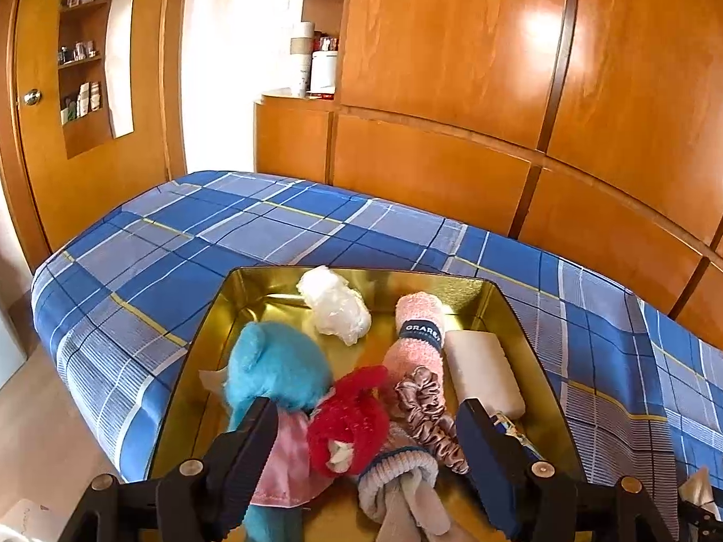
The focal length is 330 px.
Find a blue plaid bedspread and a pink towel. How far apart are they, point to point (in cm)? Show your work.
Blue plaid bedspread: at (624, 394), depth: about 28.2 cm
Pink towel: at (420, 324), depth: about 27.1 cm
Offset across the image: about 26.5 cm
Depth offset = 28.2 - 27.1 = 1.1 cm
Total distance = sqrt(offset across the image^2 + depth offset^2) = sqrt(26.5^2 + 1.1^2) = 26.5 cm
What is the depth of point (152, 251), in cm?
39.6
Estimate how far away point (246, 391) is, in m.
0.170
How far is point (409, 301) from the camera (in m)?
0.294
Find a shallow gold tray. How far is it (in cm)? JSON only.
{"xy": [337, 531], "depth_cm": 18.0}
